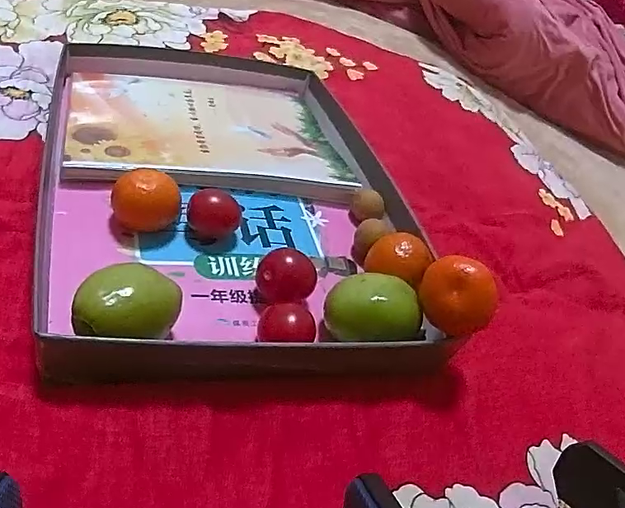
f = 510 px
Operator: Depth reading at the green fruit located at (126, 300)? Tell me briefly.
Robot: 195 millimetres.
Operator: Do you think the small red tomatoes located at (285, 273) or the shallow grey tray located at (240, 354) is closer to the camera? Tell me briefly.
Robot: The shallow grey tray is in front.
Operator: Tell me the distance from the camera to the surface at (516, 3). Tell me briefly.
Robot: Maybe 664 millimetres.
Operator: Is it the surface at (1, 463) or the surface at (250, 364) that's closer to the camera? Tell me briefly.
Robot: the surface at (1, 463)
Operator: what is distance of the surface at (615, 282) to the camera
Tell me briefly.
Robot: Estimated at 440 millimetres.
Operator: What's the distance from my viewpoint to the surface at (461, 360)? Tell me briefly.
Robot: It's roughly 298 millimetres from the lens.
